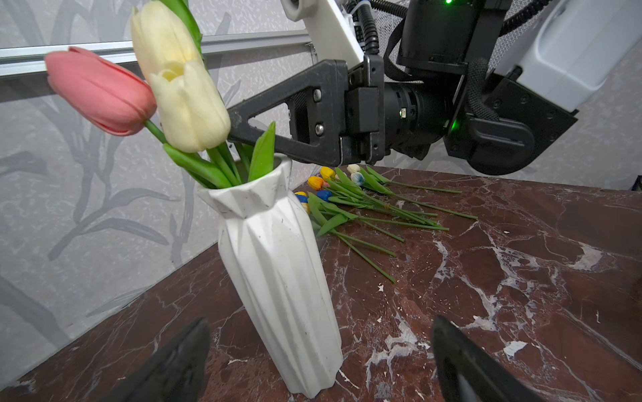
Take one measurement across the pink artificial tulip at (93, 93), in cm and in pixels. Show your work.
True size: about 3.2 cm
Edges: (79, 112), (115, 64)
Size in pixels = sqrt((115 - 79)^2 + (112 - 64)^2) = 60 px
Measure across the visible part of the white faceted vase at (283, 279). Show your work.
True size: about 7.3 cm
Edges: (240, 296), (321, 266)
Size in pixels = sqrt((321 - 240)^2 + (296 - 266)^2) = 86 px
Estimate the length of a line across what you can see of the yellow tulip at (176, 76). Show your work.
True size: about 2.9 cm
Edges: (150, 87), (204, 65)
Size in pixels = sqrt((204 - 150)^2 + (87 - 65)^2) = 58 px
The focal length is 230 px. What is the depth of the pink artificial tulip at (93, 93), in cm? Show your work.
Depth = focal length * true size / size in pixels = 230 * 3.2 / 60 = 12.3 cm
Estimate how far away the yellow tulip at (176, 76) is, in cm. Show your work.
Depth = focal length * true size / size in pixels = 230 * 2.9 / 58 = 11.5 cm
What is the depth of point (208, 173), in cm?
14.4
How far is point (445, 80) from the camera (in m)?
0.192
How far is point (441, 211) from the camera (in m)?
0.477
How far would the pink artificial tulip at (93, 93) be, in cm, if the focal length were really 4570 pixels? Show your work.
Depth = focal length * true size / size in pixels = 4570 * 3.2 / 60 = 243.7 cm
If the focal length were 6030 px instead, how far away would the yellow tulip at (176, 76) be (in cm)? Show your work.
Depth = focal length * true size / size in pixels = 6030 * 2.9 / 58 = 301.5 cm
